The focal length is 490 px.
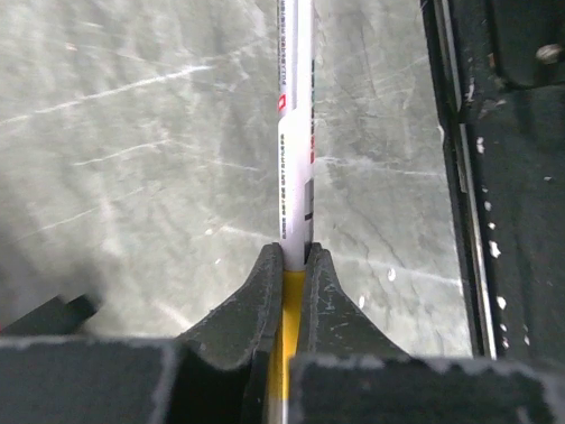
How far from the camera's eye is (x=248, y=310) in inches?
3.79

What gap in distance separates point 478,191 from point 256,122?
0.279 ft

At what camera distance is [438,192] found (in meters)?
0.17

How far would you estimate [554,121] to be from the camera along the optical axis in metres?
0.16

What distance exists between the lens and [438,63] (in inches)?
6.60

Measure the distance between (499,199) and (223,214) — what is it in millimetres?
102

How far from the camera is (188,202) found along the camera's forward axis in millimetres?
187

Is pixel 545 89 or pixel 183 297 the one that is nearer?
pixel 545 89

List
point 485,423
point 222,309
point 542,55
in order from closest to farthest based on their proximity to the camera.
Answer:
1. point 485,423
2. point 222,309
3. point 542,55

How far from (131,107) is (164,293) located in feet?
0.24

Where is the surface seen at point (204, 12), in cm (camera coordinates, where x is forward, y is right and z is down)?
(17.7, -2.8, -7.3)

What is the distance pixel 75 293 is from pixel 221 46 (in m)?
0.11

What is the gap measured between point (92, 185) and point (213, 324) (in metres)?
0.12

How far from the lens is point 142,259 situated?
7.59 inches

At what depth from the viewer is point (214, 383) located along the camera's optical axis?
0.05m

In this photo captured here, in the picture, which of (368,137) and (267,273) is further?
(368,137)

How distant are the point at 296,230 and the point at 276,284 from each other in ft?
0.10

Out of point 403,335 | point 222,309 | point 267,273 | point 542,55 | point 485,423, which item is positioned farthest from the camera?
point 403,335

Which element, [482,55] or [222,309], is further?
[482,55]

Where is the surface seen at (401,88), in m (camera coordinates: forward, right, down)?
(0.171, 0.043, -0.045)

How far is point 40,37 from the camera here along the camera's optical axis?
18.7 centimetres

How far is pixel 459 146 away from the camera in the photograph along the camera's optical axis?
17.0cm

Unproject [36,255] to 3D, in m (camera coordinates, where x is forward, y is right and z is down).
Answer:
(0.199, -0.096, 0.017)
